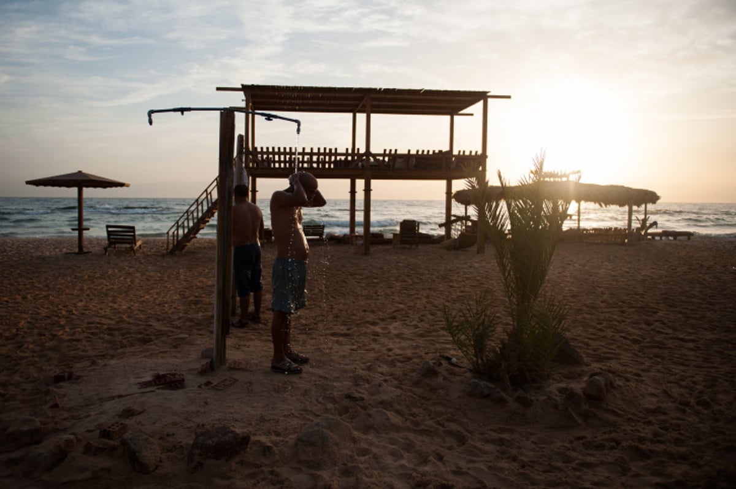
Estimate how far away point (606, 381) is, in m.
4.33
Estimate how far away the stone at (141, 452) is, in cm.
292.4
